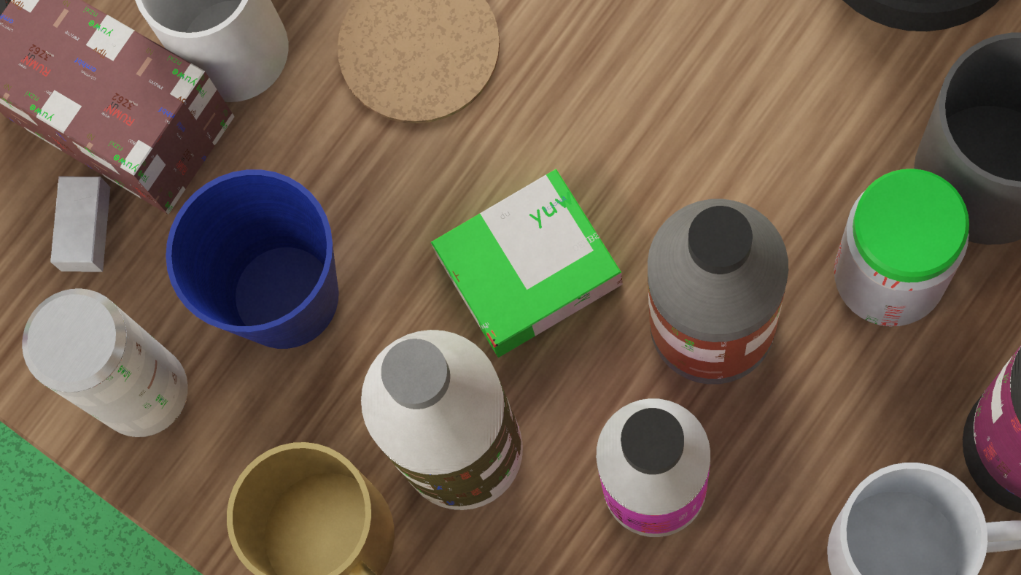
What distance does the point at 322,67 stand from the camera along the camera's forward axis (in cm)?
111.4

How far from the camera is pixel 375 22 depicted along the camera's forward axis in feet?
3.657

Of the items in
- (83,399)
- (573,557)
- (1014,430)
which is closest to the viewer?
(1014,430)

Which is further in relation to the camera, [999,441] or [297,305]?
[297,305]

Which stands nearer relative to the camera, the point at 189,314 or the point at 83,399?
the point at 83,399

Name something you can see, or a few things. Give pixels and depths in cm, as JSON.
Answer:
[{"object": "can", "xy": [104, 363], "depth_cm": 93.9}, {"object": "cup", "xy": [255, 258], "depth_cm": 108.3}]

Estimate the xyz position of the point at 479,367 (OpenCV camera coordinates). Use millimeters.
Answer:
(-15, 38, 902)

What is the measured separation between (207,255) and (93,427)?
0.124m

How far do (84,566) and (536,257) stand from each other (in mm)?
1003

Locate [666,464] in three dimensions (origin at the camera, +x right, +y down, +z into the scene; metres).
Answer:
(0.073, 0.083, 0.894)

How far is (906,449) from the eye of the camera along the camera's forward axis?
3.378ft

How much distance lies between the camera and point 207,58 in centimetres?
104.8

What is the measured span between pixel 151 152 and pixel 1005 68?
0.462 meters

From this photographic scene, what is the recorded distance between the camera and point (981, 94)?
1052mm

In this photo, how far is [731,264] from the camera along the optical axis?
88.6 cm

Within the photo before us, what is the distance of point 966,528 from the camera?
0.975 metres

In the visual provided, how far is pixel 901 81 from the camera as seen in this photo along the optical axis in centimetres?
108.3

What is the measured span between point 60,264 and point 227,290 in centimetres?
9.9
